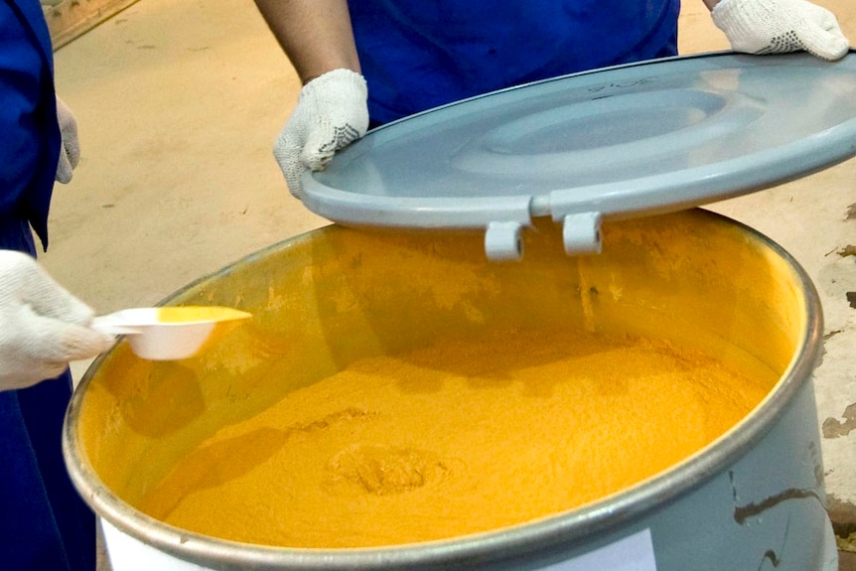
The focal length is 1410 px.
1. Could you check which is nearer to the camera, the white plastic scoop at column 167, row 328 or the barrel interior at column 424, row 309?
white plastic scoop
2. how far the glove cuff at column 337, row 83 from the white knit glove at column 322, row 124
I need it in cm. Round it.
5
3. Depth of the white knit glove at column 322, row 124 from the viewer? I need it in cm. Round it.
121
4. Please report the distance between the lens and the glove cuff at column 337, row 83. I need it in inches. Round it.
49
